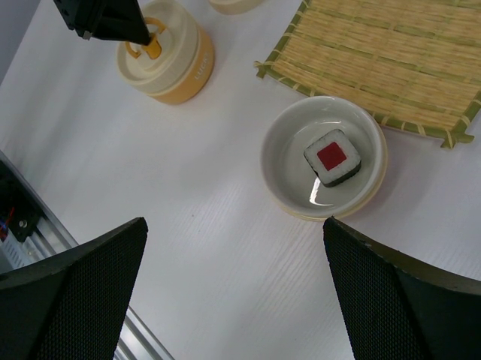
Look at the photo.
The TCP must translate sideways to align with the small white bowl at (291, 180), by 57 millimeters to the right.
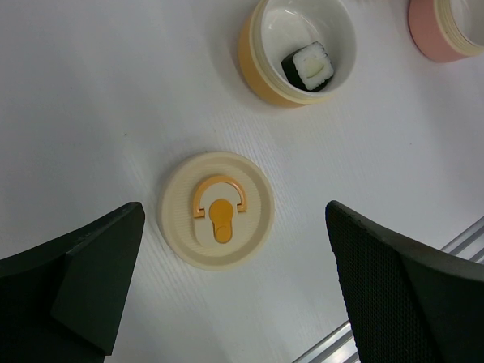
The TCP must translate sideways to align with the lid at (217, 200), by 13 millimeters to the left.
